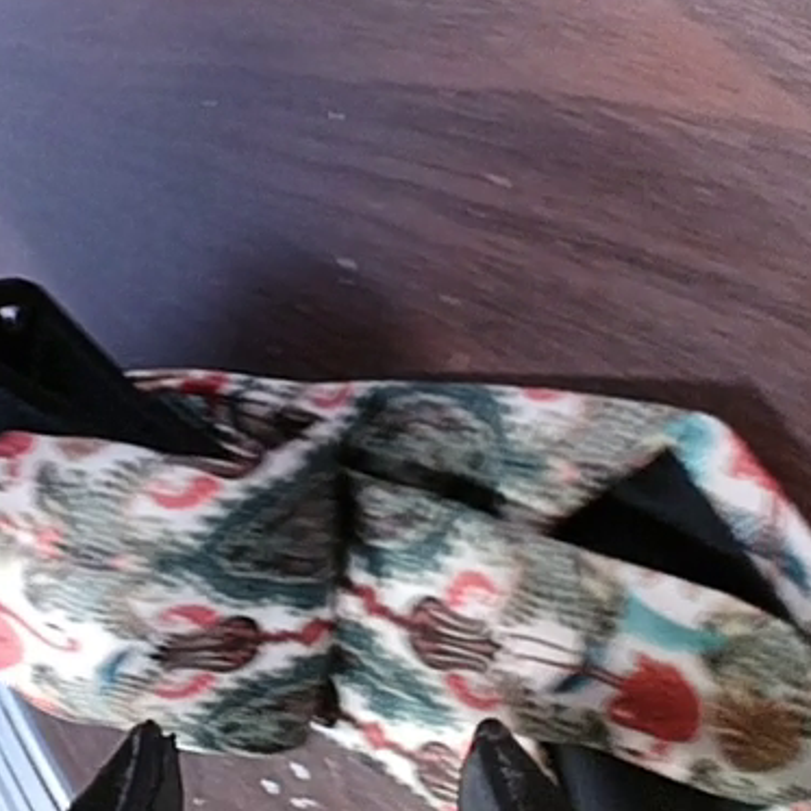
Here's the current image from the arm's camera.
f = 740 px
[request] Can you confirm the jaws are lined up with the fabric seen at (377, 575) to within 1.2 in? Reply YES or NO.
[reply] YES
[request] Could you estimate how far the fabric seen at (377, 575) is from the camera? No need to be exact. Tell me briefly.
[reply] Roughly 4 in.
